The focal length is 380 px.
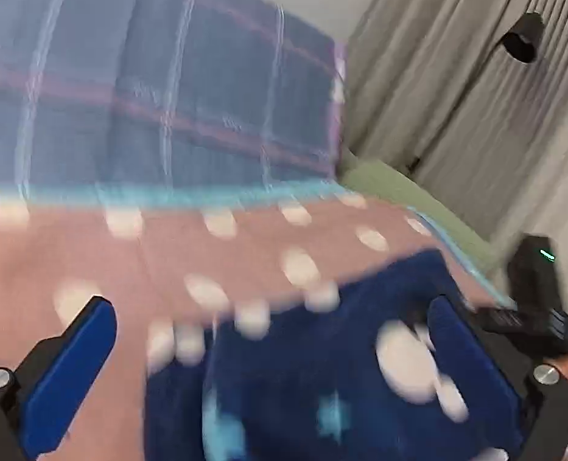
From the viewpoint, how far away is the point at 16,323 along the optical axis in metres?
0.336

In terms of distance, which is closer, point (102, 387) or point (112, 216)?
point (102, 387)

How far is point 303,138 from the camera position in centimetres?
109.0

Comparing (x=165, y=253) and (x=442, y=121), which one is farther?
(x=442, y=121)

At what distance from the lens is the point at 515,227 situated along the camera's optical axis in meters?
1.101

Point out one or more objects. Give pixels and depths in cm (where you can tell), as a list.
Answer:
- garment [316,410]
- black lamp [523,38]: 80.0 cm
- blue plaid cover [67,87]: 56.9 cm

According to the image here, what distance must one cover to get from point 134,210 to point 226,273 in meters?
0.194

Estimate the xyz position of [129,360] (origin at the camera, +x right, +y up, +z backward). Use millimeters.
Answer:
(-171, -151, -380)

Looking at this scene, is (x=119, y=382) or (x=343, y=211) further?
(x=343, y=211)

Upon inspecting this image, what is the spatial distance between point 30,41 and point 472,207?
132.0cm

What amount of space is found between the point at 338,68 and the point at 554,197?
87.4 centimetres

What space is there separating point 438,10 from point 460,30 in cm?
12.8

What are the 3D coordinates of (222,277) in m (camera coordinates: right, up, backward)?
(-0.100, -0.077, -0.605)

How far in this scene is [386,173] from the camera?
4.036ft

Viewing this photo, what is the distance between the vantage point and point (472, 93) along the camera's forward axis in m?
1.127

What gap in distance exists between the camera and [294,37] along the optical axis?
3.298 feet

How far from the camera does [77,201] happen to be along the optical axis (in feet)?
1.794

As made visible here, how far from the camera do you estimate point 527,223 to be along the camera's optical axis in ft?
3.538
